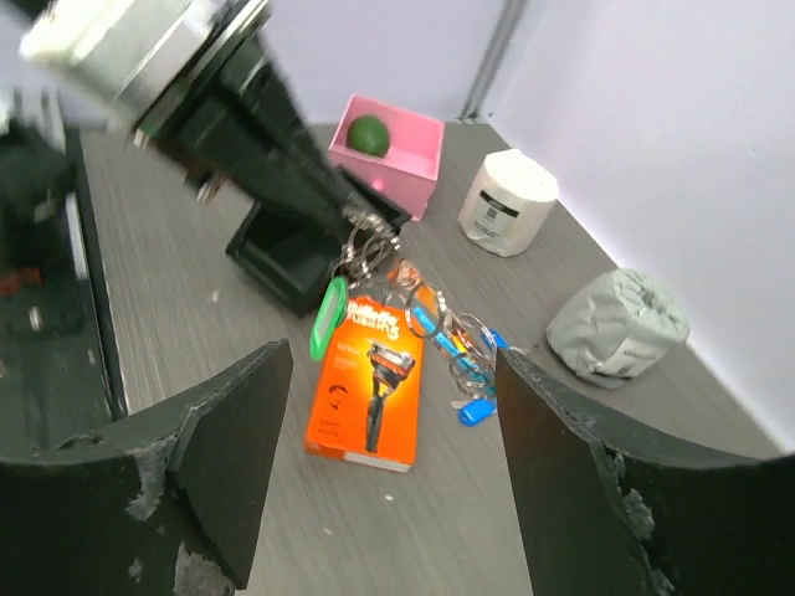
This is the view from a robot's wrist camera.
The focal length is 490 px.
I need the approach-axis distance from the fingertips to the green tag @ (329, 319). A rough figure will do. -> About 71 millimetres.
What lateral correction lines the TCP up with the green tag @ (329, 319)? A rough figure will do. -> Left: 34 millimetres.
